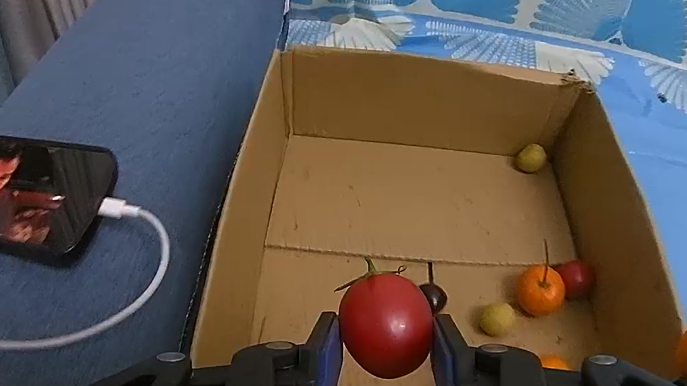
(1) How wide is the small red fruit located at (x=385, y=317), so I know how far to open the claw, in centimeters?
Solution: I'd estimate 3.3 cm.
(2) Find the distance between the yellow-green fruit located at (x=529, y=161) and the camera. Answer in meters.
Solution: About 0.460 m from the camera.
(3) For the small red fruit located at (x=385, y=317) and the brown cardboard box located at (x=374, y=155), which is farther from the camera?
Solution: Farther: the brown cardboard box
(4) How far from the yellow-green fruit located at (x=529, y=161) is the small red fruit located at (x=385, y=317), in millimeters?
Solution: Roughly 359 mm in a straight line.
